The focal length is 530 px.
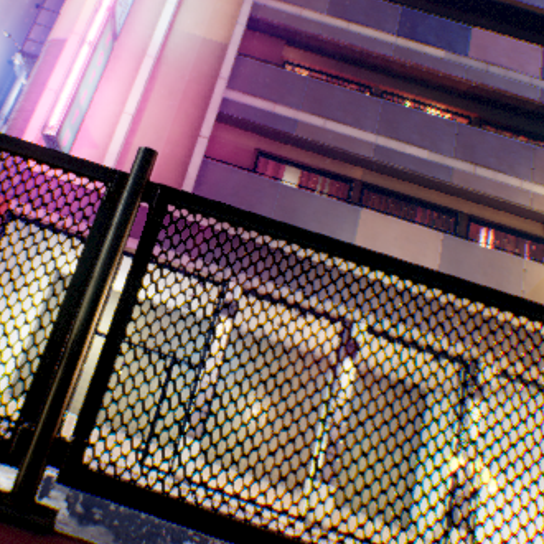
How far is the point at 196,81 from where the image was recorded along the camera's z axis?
1305cm

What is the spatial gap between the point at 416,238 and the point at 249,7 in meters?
7.35

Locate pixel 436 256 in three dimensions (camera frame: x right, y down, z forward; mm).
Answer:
(3717, -486, 13380)

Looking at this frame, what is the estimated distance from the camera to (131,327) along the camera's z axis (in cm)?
1871

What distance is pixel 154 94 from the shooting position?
12.7m

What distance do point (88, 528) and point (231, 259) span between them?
22.7 ft

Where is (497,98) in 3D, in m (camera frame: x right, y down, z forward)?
(6.33, -5.12, 16.04)

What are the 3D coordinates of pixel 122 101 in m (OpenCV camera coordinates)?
(-3.75, -4.32, 12.46)

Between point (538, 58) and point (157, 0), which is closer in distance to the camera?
point (157, 0)

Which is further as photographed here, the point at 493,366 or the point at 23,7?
the point at 23,7

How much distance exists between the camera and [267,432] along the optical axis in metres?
19.2

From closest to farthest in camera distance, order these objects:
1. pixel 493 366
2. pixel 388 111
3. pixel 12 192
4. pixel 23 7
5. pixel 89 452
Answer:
pixel 89 452, pixel 12 192, pixel 493 366, pixel 388 111, pixel 23 7

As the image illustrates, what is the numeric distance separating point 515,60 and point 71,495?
15093mm

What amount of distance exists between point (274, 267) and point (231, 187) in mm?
2148

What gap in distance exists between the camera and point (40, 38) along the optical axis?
14460 mm

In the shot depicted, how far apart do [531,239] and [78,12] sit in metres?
13.8

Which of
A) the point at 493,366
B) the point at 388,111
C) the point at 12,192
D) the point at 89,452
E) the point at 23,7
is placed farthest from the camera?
the point at 23,7

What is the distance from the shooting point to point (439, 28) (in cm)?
1490

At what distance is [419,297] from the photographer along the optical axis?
523 inches

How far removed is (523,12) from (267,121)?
9.40m

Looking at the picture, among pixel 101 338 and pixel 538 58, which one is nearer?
pixel 538 58

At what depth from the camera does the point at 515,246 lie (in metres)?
15.9

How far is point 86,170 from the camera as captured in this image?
2.07m
